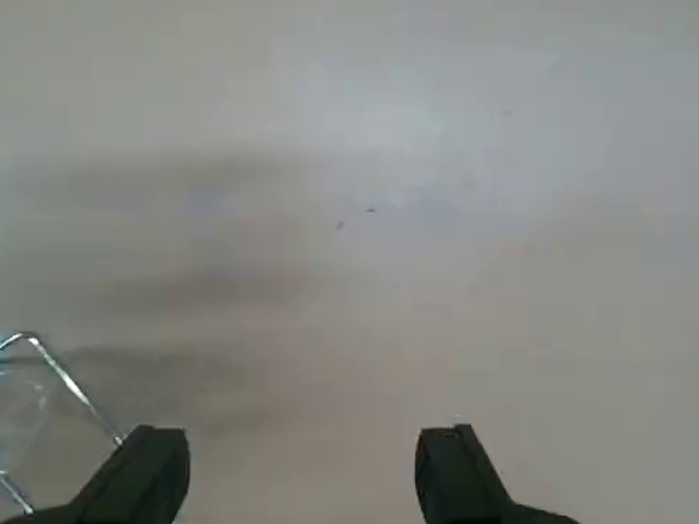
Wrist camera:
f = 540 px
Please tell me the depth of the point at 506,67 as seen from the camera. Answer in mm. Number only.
492
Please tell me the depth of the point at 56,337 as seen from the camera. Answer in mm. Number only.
497
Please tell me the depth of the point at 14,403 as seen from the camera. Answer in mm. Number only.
505
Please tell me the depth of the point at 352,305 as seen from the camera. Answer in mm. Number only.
522
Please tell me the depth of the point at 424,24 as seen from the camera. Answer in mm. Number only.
477
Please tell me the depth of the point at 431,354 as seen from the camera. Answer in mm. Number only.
540
